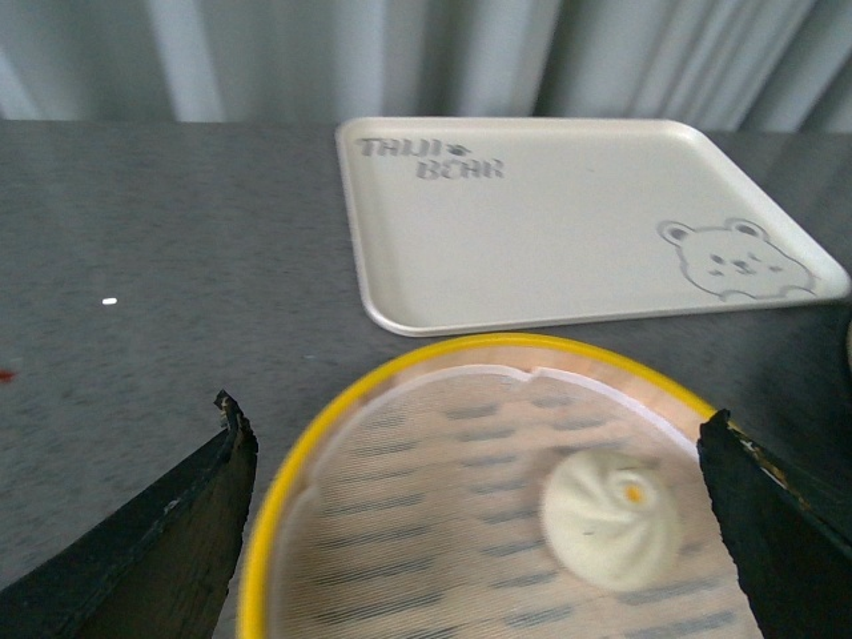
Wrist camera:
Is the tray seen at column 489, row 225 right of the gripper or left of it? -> Right.
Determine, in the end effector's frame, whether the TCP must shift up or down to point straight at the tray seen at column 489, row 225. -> Down.
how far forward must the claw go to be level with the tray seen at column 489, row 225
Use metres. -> Approx. 0.347 m.
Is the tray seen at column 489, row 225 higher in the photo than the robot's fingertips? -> Yes.
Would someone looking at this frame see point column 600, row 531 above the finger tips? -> No.
